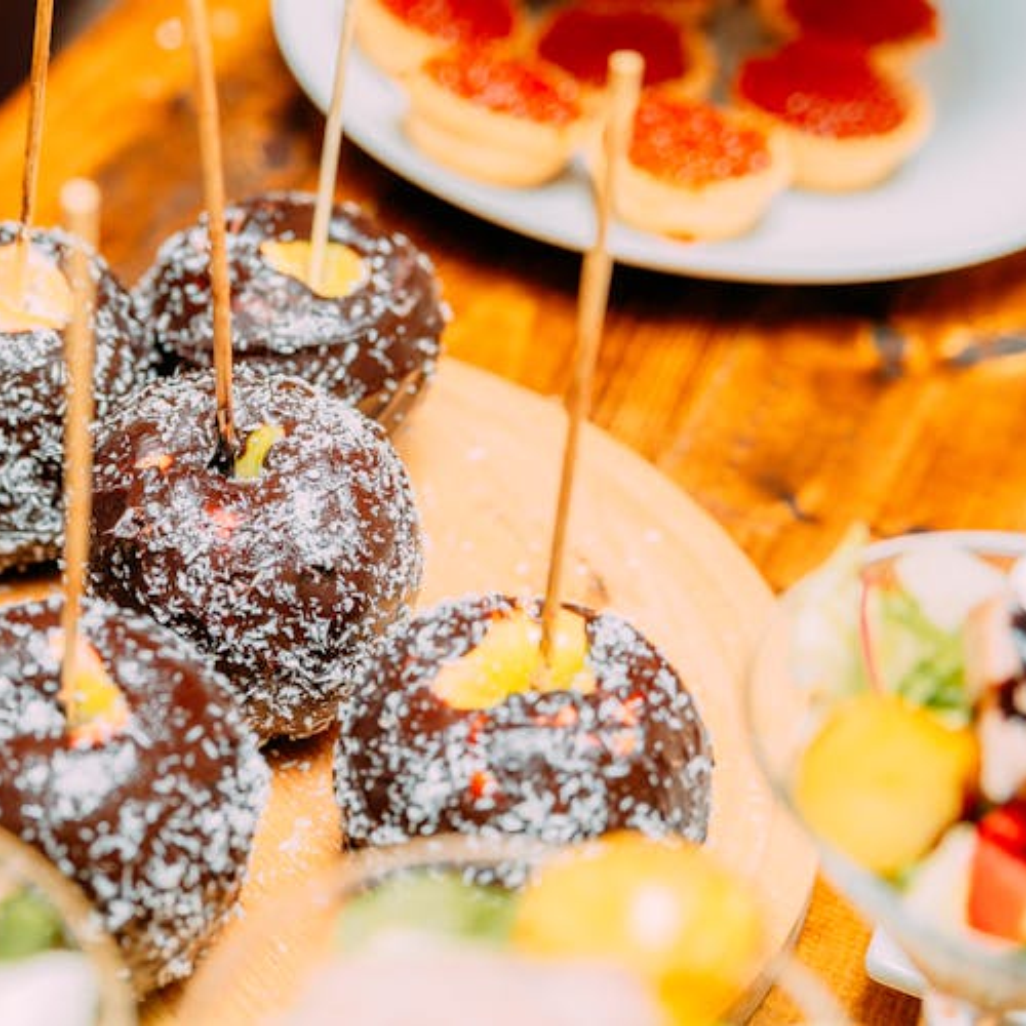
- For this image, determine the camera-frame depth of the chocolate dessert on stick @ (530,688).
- Roughly 18.5 in.
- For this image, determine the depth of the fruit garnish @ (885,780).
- Roughly 17.0 in.
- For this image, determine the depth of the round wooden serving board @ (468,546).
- Roughly 23.3 in.
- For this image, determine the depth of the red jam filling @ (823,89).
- Roughly 28.7 in.
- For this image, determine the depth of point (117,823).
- Roughly 17.6 in.
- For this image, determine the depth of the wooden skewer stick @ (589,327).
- Roughly 17.2 in.
